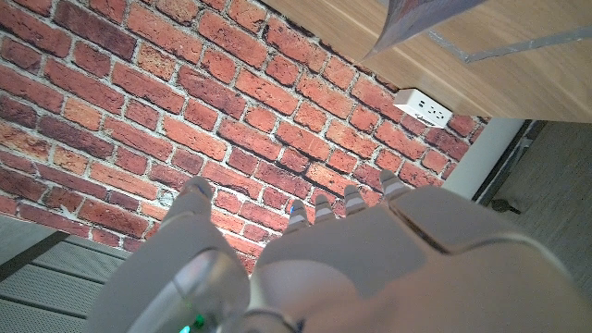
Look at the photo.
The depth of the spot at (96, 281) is 1.19 m.
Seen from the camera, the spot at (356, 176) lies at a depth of 0.69 m.
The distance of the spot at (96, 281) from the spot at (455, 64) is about 1.81 m.
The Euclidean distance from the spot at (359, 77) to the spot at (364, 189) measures 0.33 m.
